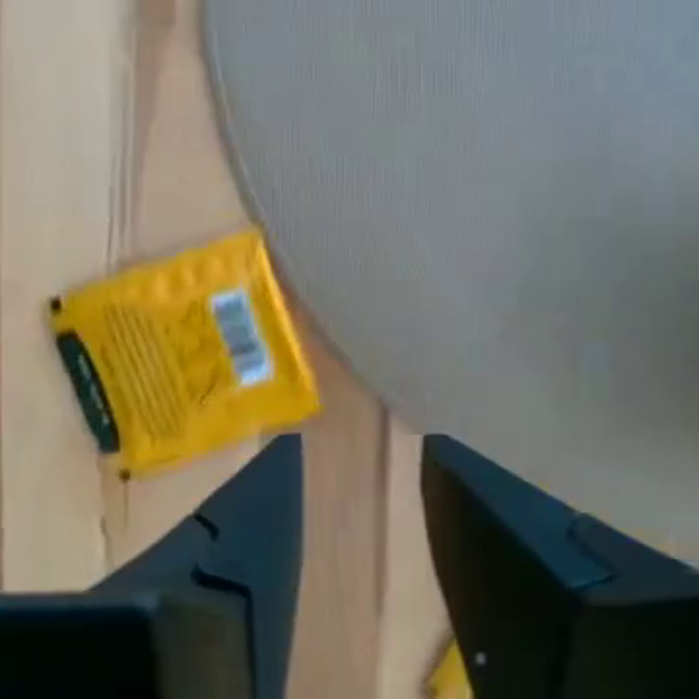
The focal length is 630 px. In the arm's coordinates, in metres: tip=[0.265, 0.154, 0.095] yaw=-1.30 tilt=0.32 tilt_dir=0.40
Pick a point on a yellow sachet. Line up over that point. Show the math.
Yellow sachet: at (185, 354)
Going straight down, the gripper lands at: (355, 392)
Offset right in the image ≈ -0.055 m
Offset up in the image ≈ 0.013 m
Image right, in the arm's axes = (cos(yaw), sin(yaw)) = (cos(-1.30), sin(-1.30)) = (0.267, -0.964)
Image up, in the arm's axes = (-sin(yaw), cos(yaw)) = (0.964, 0.267)
Move = offset right × image right + offset up × image up = -0.055 × (0.267, -0.964) + 0.013 × (0.964, 0.267) = (-0.002, 0.056) m
New position = tip + move = (0.265, 0.154) + (-0.002, 0.056) = (0.263, 0.210) m
Length of the move = √((-0.002)² + 0.056²) = 0.056 m
Lined up before the move (within 0.02 m)? 0.056 ≥ 0.02, so no
